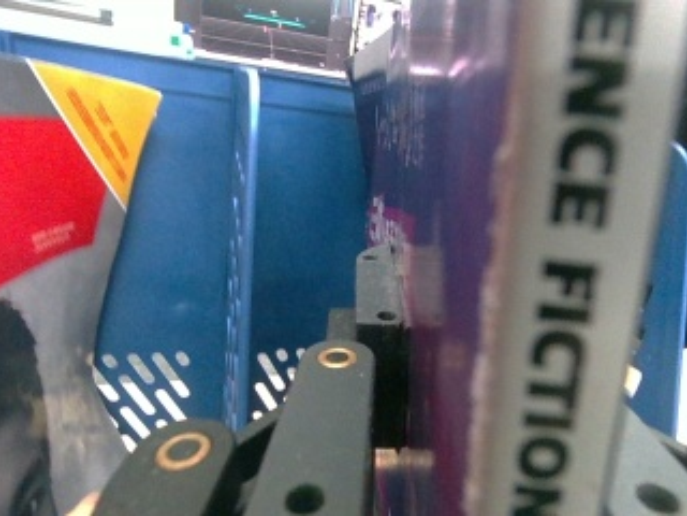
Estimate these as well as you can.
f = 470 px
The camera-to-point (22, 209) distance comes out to 14.2cm.
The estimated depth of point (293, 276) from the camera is 23.2cm.
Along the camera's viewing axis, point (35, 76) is 13.5cm out.
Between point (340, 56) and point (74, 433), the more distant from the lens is point (340, 56).
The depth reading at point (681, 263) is 17.4cm.
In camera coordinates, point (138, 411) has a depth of 23.8cm.
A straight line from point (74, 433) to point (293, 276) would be 11.2cm long.
